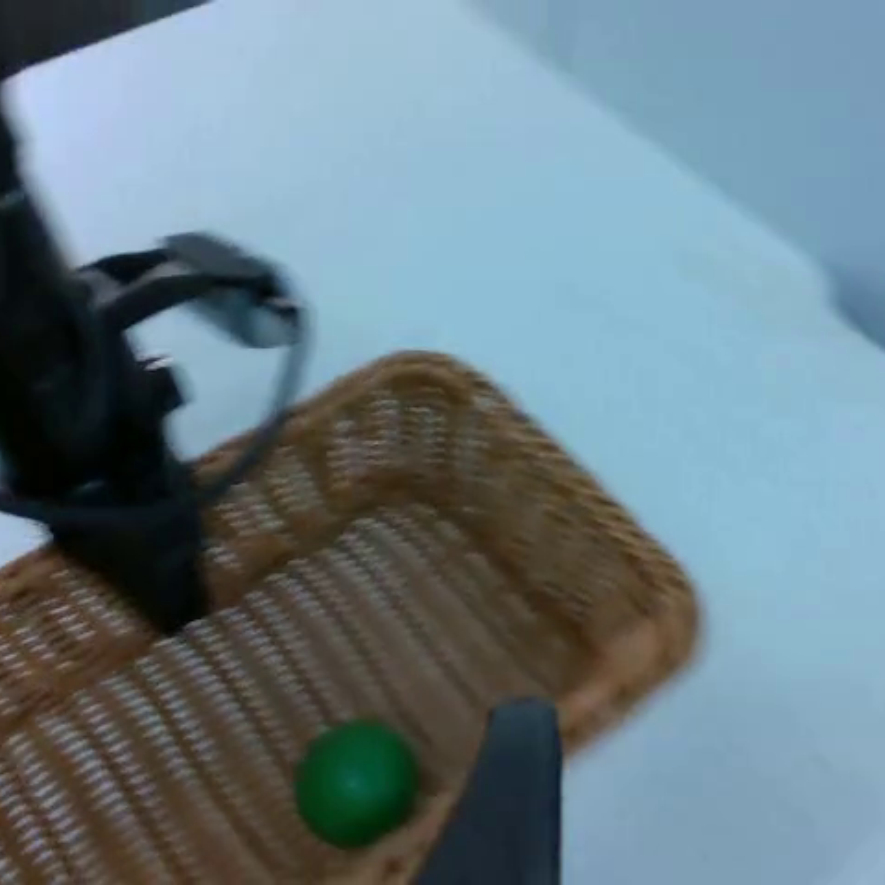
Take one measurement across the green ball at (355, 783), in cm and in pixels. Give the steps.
Actual size ≈ 5.4 cm
Edge pixels: (302, 819), (410, 748)
Size in pixels = √((410 - 302)² + (819 - 748)²) = 129 px
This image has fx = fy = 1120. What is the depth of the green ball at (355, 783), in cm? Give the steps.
Distance = focal length × actual size / size in pixels = 1120 × 5.4 / 129 = 46.9 cm
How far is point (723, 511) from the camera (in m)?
0.646
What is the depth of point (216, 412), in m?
0.659
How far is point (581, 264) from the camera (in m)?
0.771
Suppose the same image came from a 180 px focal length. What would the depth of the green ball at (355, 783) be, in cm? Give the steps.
Distance = focal length × actual size / size in pixels = 180 × 5.4 / 129 = 7.5 cm
